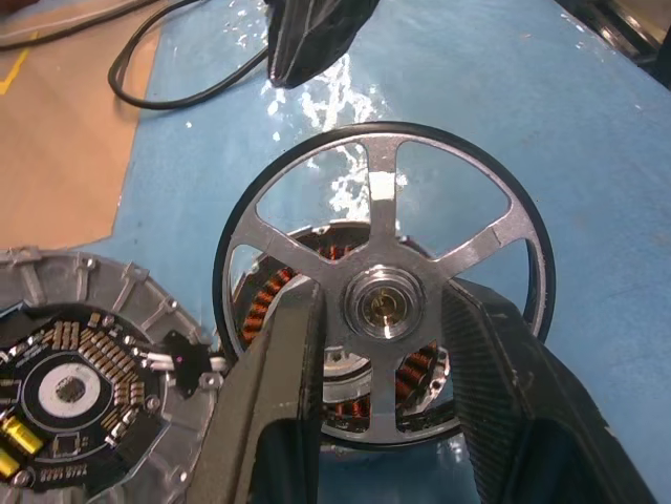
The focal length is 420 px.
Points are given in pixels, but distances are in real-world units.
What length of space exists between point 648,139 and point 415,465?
0.667 ft

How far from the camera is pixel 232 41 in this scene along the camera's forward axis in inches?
15.27

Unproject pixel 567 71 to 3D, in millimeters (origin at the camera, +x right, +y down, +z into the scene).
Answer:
(147, -118, 260)

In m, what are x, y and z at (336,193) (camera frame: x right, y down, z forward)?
(-0.001, -0.036, 0.240)

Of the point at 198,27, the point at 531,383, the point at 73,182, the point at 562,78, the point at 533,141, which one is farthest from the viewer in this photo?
the point at 198,27

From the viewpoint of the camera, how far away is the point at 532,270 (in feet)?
0.341

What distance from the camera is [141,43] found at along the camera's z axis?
1.390 ft

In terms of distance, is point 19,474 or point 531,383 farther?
point 19,474

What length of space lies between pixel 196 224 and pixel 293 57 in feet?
0.491

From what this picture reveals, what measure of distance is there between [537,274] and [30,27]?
65.8 centimetres

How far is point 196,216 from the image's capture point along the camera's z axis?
25.0 centimetres

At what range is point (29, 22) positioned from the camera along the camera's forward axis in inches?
20.34

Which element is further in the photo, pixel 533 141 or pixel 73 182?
pixel 73 182

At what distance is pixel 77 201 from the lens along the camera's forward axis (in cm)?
28.1

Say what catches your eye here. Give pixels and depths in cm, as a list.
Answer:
- spoked rotor (380, 189): 10.1 cm

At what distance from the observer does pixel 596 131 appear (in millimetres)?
224

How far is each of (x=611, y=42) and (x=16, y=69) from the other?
55.9 cm

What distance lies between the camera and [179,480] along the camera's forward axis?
12.6cm
